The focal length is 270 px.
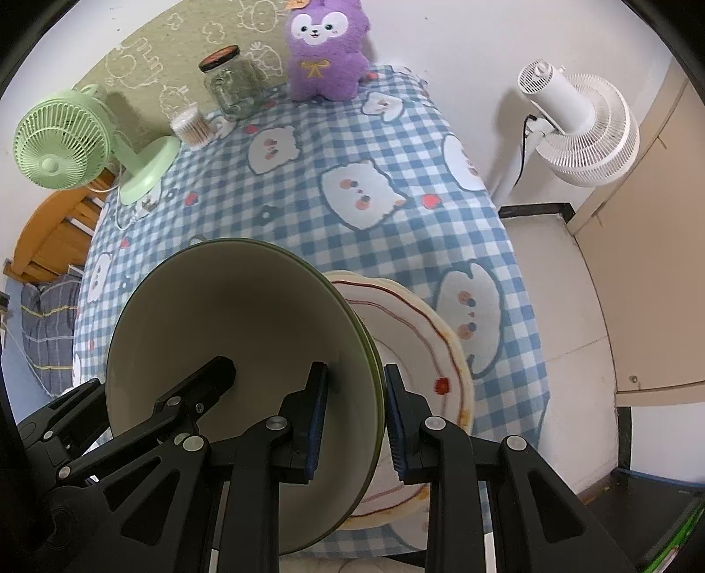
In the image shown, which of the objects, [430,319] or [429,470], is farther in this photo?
[430,319]

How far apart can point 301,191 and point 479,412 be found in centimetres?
30.2

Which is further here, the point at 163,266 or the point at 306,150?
the point at 306,150

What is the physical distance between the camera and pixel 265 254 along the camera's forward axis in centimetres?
10.0

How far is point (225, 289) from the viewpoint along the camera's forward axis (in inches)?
4.66

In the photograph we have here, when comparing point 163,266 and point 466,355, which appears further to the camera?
point 466,355

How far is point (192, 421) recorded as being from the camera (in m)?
0.089

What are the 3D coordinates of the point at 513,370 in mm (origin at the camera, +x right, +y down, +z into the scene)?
(149, 62, 212)

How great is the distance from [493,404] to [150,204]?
0.560 m

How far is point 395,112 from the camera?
31.3 cm

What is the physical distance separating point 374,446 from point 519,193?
1.155 metres

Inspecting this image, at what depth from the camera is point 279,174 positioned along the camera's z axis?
1.035ft

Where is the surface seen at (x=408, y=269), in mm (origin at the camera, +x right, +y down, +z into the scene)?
(55, -31, 253)

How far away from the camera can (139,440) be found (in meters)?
0.064

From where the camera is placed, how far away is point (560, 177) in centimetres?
41.7

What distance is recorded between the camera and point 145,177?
1.175 feet

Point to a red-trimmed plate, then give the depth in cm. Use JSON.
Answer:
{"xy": [423, 344], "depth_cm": 18.4}

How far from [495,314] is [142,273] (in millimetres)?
445
